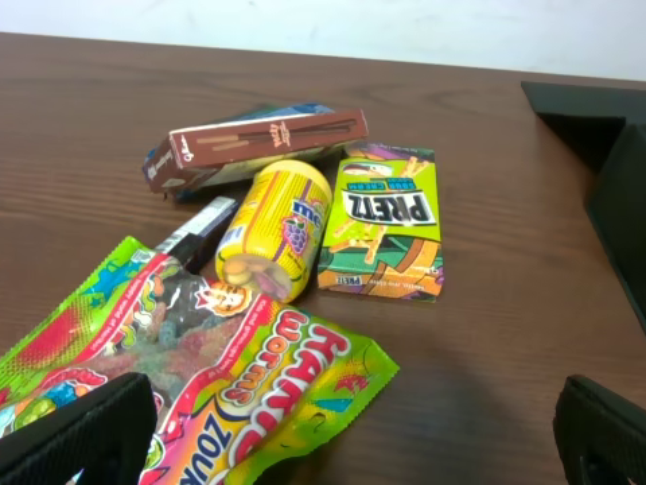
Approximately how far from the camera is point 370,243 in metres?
0.284

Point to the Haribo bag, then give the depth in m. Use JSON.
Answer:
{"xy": [174, 364], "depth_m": 0.227}

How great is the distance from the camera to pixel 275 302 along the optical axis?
0.838 feet

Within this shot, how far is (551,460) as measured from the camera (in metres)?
0.211

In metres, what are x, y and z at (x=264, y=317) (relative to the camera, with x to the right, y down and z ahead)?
(-0.032, 0.042, 0.249)

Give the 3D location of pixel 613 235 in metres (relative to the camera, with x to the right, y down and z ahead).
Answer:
(0.212, -0.005, 0.304)

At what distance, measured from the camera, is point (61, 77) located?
0.520 m

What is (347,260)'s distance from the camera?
27.3 centimetres

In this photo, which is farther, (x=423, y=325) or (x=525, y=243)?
(x=525, y=243)

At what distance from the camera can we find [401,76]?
1.748 ft

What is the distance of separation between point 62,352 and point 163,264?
0.069 m

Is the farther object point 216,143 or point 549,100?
point 549,100

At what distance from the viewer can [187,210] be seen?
0.350 m

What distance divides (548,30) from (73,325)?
0.593 meters

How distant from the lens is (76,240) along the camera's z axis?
32.7 cm

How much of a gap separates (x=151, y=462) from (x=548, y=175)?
1.227 ft

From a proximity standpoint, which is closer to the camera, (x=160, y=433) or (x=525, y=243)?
(x=160, y=433)

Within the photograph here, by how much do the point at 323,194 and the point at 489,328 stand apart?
138mm
